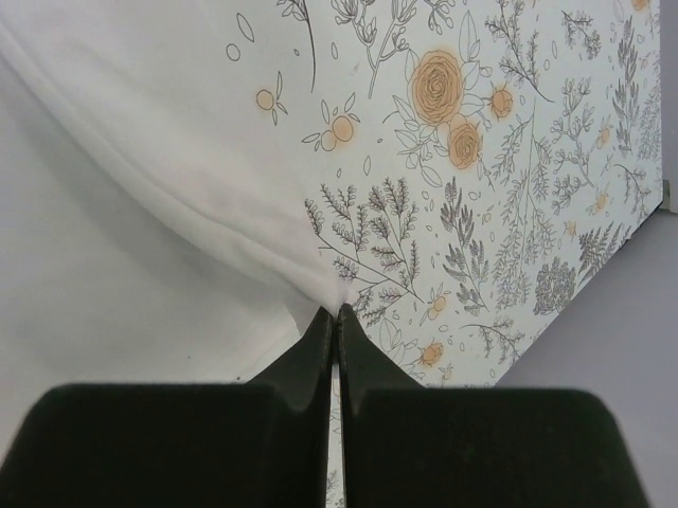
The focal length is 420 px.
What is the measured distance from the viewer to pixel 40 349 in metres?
0.164

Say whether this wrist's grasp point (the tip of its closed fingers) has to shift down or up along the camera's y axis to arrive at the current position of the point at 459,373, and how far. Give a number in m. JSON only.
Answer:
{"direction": "down", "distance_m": 0.069}

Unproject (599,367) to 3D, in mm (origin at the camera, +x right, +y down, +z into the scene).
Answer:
(232, 98, 369)

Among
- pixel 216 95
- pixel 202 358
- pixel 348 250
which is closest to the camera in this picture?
pixel 216 95

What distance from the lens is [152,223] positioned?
0.565 feet

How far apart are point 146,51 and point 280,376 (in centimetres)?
13.4

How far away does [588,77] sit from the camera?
0.301 metres

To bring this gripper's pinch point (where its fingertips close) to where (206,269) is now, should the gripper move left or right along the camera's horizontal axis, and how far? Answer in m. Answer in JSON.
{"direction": "left", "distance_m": 0.060}

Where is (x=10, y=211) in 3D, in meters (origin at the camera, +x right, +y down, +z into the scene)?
(-0.117, -0.017, 0.146)

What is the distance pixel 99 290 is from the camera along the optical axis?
16.9 centimetres

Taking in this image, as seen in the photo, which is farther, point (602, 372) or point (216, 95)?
point (602, 372)

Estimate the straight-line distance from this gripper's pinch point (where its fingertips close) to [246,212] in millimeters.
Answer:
54

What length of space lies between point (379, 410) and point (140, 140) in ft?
0.494

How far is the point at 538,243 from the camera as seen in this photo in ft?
1.071

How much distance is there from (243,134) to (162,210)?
0.150ft

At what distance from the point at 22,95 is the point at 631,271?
1.649 ft

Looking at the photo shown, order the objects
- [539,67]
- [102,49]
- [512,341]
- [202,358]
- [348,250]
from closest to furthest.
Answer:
1. [102,49]
2. [202,358]
3. [348,250]
4. [539,67]
5. [512,341]

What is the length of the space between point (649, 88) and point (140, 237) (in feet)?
1.356

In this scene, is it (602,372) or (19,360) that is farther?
(602,372)

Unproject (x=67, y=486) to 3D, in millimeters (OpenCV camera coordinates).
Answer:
(-19, 16, 29)

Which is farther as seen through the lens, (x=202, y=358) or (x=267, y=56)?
(x=202, y=358)

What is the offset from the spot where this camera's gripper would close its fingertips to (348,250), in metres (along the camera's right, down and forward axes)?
(0.006, -0.024, 0.081)

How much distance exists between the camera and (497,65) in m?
0.250

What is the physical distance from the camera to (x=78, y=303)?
166mm

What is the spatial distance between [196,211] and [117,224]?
3.5cm

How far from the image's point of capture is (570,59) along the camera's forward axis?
285mm

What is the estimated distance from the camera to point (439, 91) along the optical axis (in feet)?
0.761
